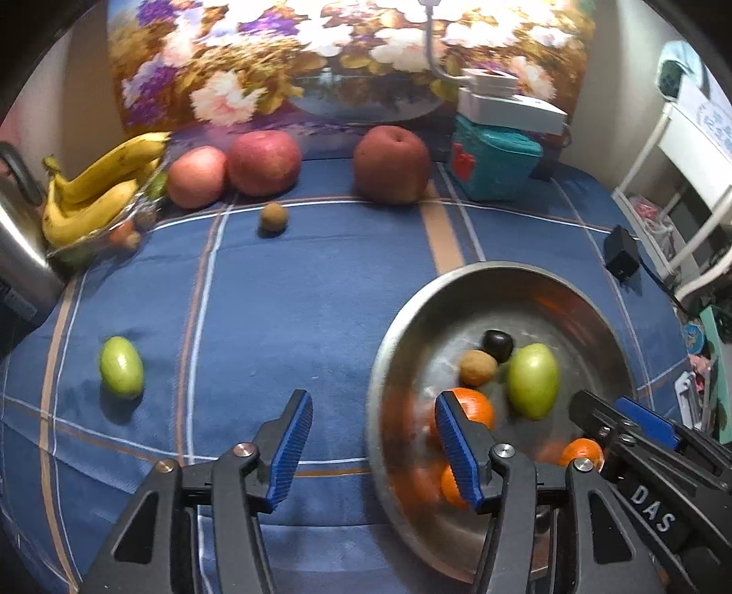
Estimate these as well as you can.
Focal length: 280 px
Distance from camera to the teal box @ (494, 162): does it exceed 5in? yes
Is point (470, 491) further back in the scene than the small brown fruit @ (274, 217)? no
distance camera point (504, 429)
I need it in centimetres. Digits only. 17.2
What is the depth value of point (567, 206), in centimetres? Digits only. 29.6
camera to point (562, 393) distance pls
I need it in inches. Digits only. 7.3
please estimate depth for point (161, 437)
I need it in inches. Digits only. 5.8
